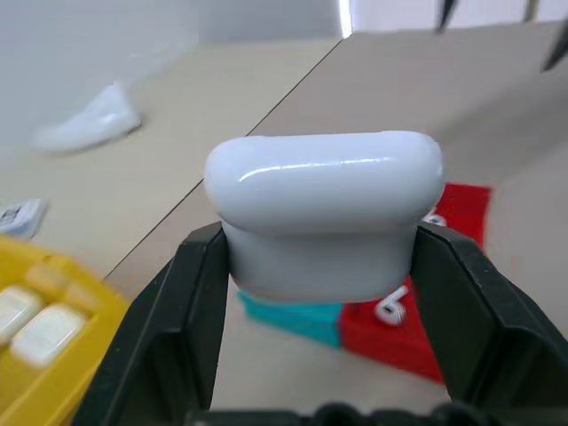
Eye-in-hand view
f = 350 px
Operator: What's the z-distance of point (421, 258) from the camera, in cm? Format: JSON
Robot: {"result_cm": 8.9}
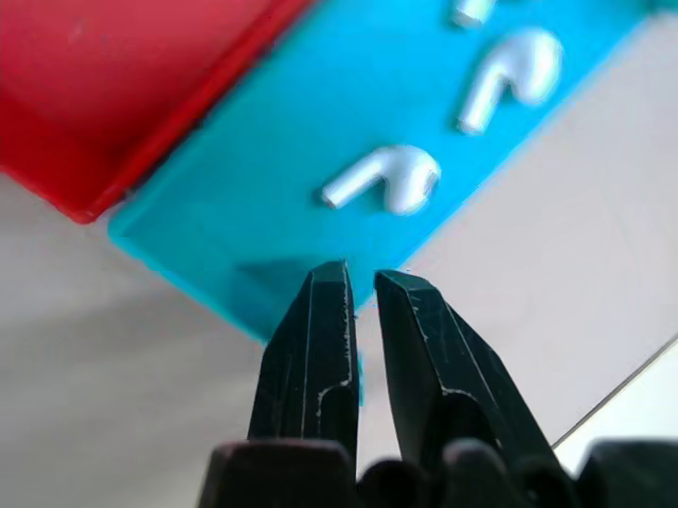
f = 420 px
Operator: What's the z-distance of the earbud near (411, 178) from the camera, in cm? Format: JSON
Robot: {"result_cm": 11.3}
